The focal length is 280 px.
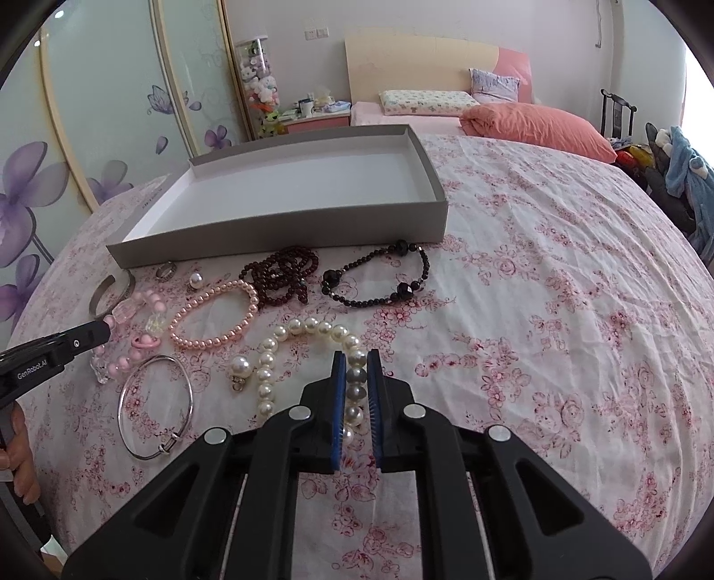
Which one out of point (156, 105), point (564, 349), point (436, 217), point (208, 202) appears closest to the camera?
point (564, 349)

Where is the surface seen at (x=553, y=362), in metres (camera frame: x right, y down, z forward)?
(0.109, 0.041, 0.120)

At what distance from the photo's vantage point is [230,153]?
0.329 meters

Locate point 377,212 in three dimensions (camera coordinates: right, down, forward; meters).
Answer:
(0.013, -0.049, 0.171)

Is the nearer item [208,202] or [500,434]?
[500,434]

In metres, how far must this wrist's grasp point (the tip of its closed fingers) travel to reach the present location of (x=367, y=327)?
0.027

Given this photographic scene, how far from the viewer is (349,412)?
4.61 inches

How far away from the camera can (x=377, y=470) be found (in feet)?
0.330

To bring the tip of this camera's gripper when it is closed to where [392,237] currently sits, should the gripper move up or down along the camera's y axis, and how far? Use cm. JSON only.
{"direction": "up", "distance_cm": 7.3}

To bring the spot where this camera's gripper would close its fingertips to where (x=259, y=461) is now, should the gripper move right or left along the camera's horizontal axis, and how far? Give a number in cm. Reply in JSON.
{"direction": "left", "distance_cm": 2.5}

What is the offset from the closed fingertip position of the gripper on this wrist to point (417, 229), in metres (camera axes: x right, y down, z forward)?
(0.040, -0.077, 0.051)

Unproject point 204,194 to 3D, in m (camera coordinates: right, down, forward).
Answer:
(-0.194, -0.122, 0.299)

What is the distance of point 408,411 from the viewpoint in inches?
3.03

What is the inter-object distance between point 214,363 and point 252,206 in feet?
0.554

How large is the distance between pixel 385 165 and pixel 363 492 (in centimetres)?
29.5

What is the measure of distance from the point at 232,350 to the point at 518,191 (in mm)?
292

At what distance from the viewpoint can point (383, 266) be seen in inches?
7.11

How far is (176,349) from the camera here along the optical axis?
15.1 cm

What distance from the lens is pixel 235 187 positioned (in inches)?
11.51

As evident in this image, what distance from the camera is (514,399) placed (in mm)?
112

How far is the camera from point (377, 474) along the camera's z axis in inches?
3.91

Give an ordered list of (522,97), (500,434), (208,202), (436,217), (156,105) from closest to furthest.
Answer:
1. (500,434)
2. (436,217)
3. (208,202)
4. (156,105)
5. (522,97)

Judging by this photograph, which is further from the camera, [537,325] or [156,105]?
[156,105]

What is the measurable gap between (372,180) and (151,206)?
0.897 ft

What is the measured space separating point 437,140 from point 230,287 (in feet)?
1.110

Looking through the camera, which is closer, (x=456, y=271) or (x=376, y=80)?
(x=456, y=271)

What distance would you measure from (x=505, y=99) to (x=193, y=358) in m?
2.307
